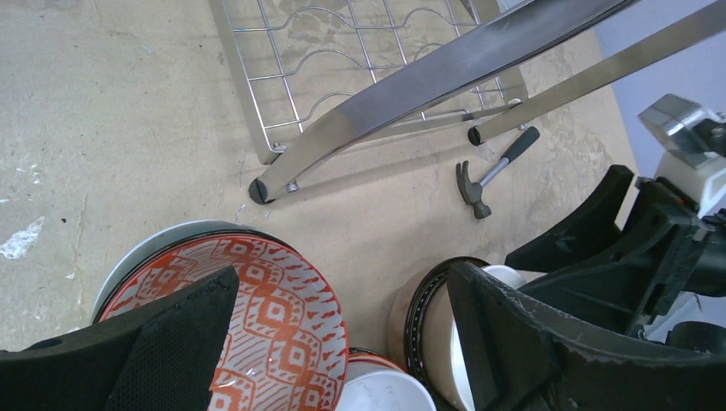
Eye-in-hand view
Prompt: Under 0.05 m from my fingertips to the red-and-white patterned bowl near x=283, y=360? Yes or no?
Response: No

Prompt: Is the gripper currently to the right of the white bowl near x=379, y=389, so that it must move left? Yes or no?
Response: No

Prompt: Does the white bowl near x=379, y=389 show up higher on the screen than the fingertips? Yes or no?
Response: No

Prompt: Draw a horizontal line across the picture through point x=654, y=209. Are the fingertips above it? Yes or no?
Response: No

